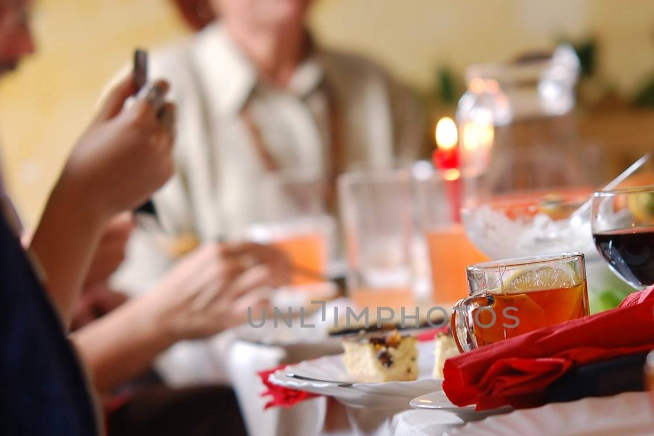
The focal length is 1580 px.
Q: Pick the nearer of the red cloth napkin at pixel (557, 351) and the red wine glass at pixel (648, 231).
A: The red cloth napkin.
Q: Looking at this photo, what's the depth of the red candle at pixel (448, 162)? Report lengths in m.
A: 1.97 m.
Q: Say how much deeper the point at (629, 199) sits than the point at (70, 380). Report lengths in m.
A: 0.30 m.
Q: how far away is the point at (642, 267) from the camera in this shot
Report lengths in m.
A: 1.24 m.
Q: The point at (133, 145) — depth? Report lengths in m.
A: 1.51 m.
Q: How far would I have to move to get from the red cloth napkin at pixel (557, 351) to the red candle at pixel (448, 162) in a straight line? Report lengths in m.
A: 0.95 m.
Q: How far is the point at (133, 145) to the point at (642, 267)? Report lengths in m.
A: 0.54 m.
